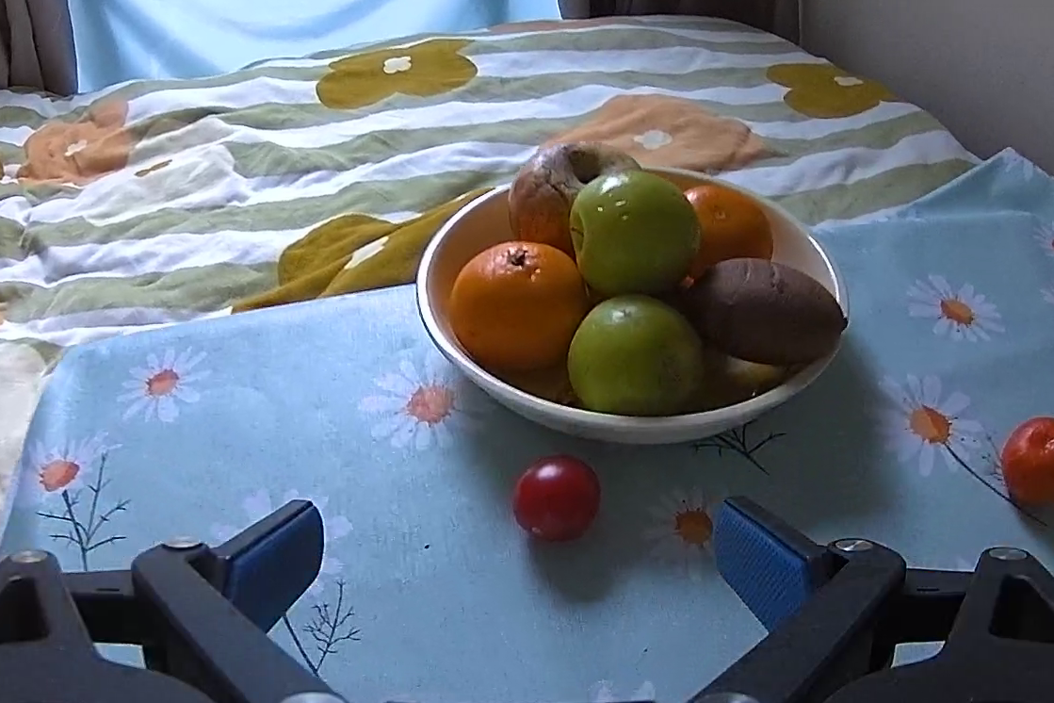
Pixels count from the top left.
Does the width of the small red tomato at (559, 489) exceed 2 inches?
No.
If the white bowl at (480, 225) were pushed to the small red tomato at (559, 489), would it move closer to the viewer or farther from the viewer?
Closer.
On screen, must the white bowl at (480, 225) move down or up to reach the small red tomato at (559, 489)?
Down.
